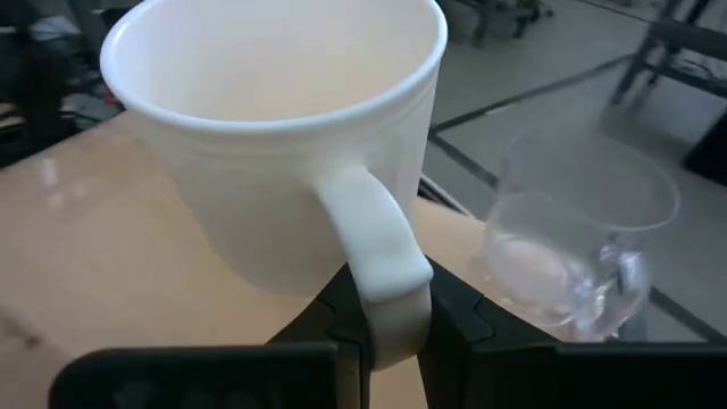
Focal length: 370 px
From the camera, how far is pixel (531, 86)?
258.4 centimeters.
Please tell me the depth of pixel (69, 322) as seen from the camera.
18.7 centimeters.
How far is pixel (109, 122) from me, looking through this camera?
31.4 centimeters.
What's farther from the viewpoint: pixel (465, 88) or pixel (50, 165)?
Pixel (465, 88).
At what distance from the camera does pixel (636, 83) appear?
269.4 centimeters.
